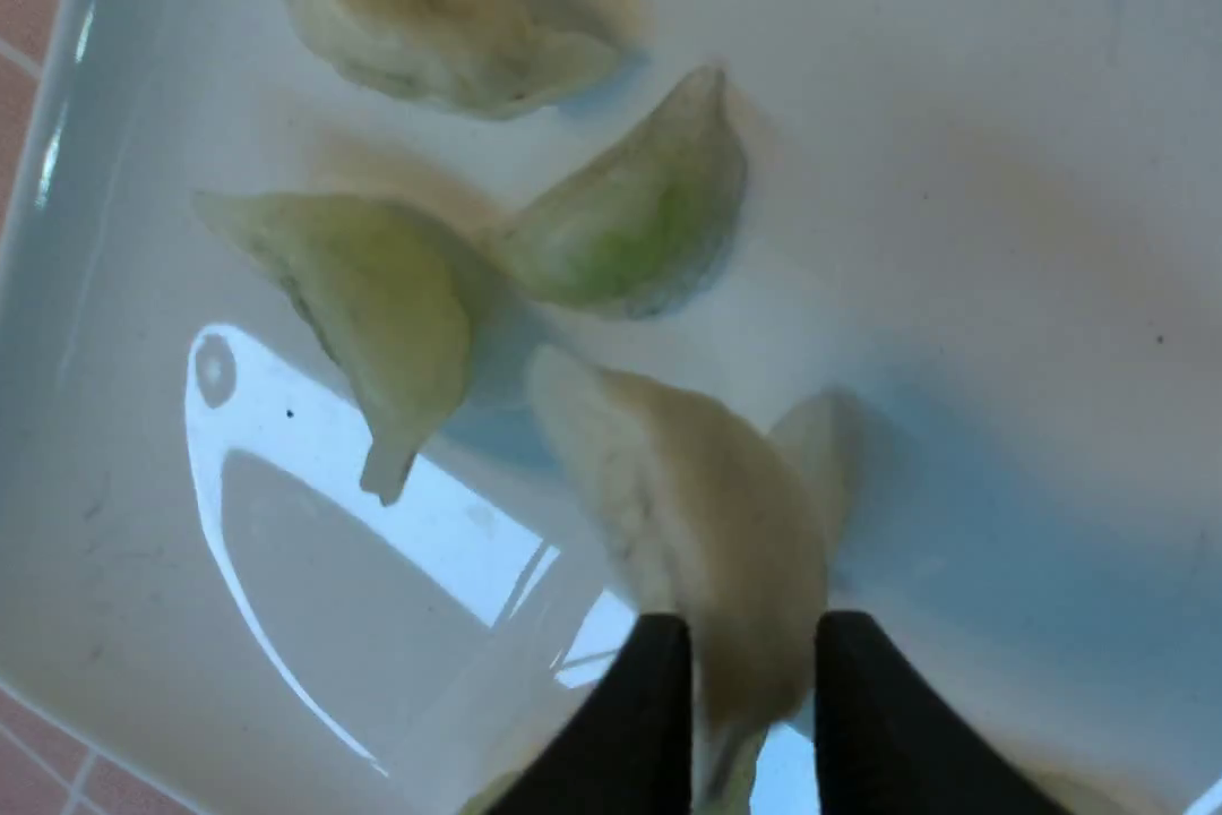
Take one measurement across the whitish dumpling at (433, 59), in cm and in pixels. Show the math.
Real size ≈ 4.4 cm
Edge pixels: (324, 59), (619, 59)
Apparent size = 619 - 324 = 295 px
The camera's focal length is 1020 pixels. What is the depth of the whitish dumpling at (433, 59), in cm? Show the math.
Depth = focal length × real size / apparent size = 1020 × 4.4 / 295 = 15.2 cm
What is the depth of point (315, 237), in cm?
15.2
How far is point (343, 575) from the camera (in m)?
0.21
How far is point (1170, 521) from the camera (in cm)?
17.1
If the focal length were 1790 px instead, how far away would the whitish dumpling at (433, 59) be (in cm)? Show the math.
Depth = focal length × real size / apparent size = 1790 × 4.4 / 295 = 26.7 cm
